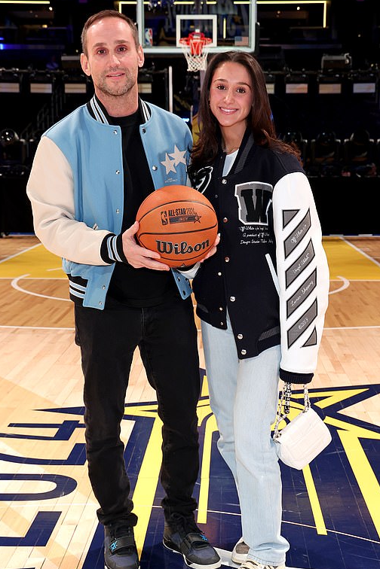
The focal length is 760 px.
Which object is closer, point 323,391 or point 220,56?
point 220,56

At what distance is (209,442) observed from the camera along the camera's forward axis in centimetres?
384

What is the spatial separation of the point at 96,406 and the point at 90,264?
50cm

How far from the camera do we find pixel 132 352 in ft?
8.71

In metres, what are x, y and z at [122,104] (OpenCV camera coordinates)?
(-0.23, -0.61, 2.57)

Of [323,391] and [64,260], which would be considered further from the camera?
[323,391]

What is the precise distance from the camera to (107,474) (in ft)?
8.63

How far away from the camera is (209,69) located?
2515 mm

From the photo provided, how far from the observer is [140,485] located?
330 centimetres

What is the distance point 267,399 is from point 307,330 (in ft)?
0.85

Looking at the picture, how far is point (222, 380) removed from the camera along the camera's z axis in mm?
2579

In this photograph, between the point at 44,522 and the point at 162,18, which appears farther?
the point at 162,18

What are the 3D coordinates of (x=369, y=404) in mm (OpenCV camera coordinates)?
(1029, 691, 4354)

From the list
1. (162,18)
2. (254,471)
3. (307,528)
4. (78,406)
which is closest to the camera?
(254,471)

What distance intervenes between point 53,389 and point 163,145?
7.95 ft

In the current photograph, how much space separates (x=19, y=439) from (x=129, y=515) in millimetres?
1307

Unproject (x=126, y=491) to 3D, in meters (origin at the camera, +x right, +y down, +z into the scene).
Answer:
(-0.23, 0.74, 2.69)

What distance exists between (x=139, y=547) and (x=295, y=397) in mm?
1951

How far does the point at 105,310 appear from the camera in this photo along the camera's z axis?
2.54 m

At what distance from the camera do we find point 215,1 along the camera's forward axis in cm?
1162

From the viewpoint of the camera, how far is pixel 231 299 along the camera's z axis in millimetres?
2458

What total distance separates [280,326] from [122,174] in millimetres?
734

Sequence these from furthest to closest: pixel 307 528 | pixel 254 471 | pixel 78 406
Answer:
1. pixel 78 406
2. pixel 307 528
3. pixel 254 471
